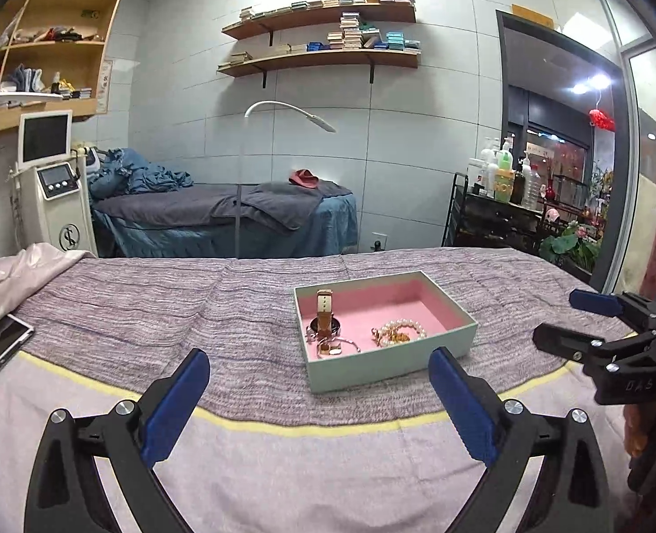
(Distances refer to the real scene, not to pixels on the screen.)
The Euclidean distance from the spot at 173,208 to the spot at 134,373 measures 42.0 inches.
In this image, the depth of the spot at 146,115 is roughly 71.8 inches.
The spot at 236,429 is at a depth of 8.2 inches.
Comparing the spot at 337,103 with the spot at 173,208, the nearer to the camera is the spot at 173,208.
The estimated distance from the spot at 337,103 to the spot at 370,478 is 64.2 inches.
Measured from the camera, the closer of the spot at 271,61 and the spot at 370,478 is the spot at 370,478.
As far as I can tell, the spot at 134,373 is 9.2 inches from the camera.
